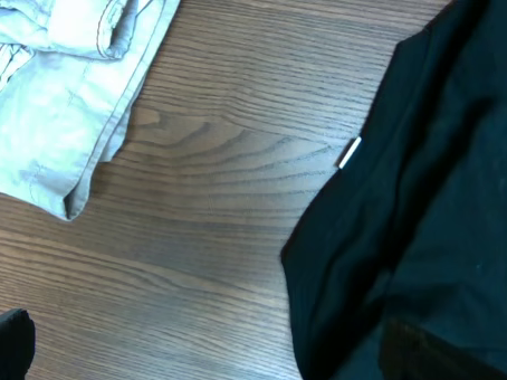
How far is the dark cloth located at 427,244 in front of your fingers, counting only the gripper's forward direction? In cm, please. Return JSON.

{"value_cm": 15.9}

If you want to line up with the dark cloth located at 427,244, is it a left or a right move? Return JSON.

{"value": "right"}

